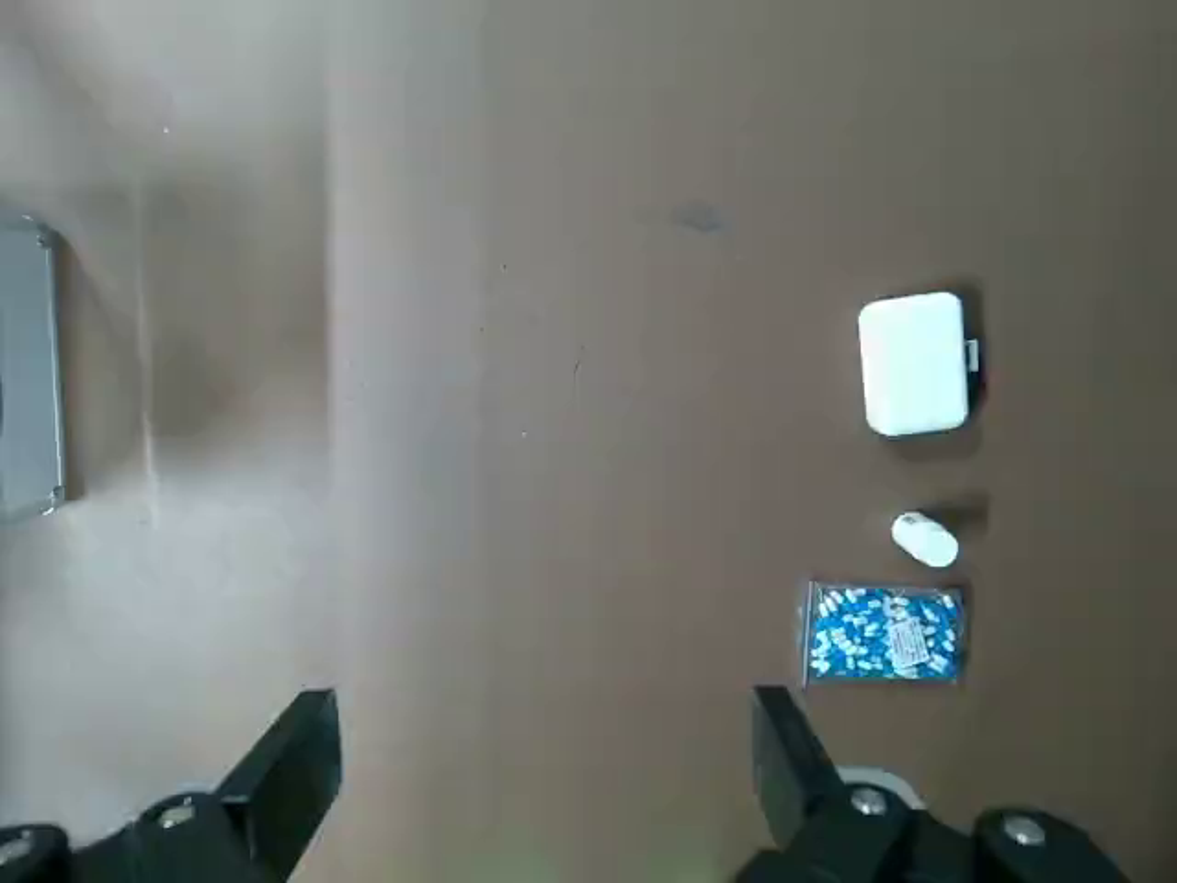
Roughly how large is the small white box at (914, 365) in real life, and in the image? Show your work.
Real size ≈ 10.9 cm
Edges: (908, 296), (921, 434)
Size in pixels = √((921 − 908)² + (434 − 296)²) = 139 px
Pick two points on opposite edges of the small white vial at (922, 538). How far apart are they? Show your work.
Real size ≈ 5.5 cm
Edges: (897, 521), (955, 560)
Size in pixels = √((955 − 897)² + (560 − 521)²) = 70 px
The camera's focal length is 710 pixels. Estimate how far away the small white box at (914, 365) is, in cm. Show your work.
Distance = focal length × real size ÷ size in pixels = 710 × 10.9 ÷ 139 = 55.7 cm
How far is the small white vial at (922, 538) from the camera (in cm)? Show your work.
Distance = focal length × real size ÷ size in pixels = 710 × 5.5 ÷ 70 = 55.8 cm
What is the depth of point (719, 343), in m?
0.593
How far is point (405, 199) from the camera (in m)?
0.583
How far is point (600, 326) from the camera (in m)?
0.594
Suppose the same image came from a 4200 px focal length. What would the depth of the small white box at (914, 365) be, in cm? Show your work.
Distance = focal length × real size ÷ size in pixels = 4200 × 10.9 ÷ 139 = 329.4 cm
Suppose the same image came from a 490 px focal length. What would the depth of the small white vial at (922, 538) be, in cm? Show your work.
Distance = focal length × real size ÷ size in pixels = 490 × 5.5 ÷ 70 = 38.5 cm
